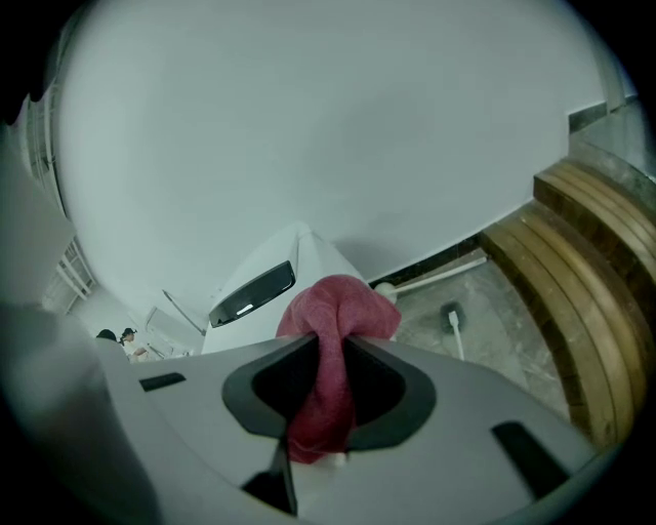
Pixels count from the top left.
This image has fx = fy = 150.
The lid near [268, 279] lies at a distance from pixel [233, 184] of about 14.8 inches.
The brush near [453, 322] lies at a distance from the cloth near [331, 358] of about 20.0 inches.
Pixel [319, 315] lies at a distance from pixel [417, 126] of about 18.6 inches.
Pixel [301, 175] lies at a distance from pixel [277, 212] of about 5.5 inches.
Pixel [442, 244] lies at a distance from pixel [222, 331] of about 28.0 inches.
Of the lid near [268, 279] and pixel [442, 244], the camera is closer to the lid near [268, 279].
